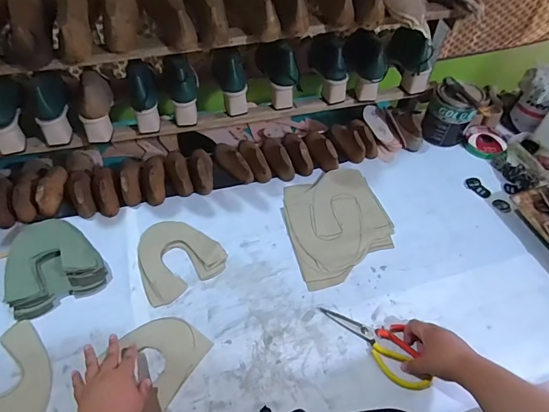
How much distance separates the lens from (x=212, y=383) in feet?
2.12

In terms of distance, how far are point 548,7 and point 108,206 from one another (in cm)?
149.1

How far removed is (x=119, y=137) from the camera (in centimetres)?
85.0

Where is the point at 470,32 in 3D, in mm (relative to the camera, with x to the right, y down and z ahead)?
(649, -574, 1322)

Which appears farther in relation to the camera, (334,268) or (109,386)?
(334,268)

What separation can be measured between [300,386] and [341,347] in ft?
0.34

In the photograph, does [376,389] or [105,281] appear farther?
[105,281]

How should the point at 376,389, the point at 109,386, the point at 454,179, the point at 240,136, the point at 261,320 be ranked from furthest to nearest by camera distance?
the point at 240,136 → the point at 454,179 → the point at 261,320 → the point at 376,389 → the point at 109,386

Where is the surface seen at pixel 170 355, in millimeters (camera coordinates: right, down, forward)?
(-183, 263, 670)

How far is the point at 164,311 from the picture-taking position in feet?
2.35

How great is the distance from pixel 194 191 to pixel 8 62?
0.42 metres

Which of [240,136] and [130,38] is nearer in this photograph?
[130,38]

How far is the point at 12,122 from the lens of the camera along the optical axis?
780mm

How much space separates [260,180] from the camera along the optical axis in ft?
3.02

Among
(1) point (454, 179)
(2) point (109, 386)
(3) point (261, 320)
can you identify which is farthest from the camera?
(1) point (454, 179)

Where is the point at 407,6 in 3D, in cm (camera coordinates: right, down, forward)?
(25.4, -38.2, 76.1)

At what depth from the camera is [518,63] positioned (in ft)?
4.65

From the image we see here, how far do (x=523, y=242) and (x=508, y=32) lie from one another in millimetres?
884

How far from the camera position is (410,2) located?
76.3 centimetres

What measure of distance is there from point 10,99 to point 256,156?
1.716ft

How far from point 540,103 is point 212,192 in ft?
2.64

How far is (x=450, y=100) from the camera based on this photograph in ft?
3.04

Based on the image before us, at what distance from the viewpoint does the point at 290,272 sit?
778 mm
